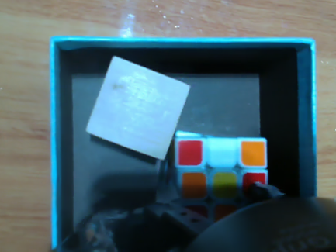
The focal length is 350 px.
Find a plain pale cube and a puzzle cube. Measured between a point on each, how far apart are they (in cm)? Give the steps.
Plain pale cube: pixel (137, 106), depth ≈ 20.4 cm
Puzzle cube: pixel (220, 169), depth ≈ 19.2 cm
Difference across the image ≈ 5.8 cm
Depth difference = 20.4 - 19.2 = 1.2 cm
Straight-line distance = √(difference across the image² + depth difference²) = √(5.8² + 1.2²) = 5.9 cm
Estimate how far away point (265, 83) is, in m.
0.256
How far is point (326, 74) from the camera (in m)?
0.275
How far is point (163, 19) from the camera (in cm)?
26.6
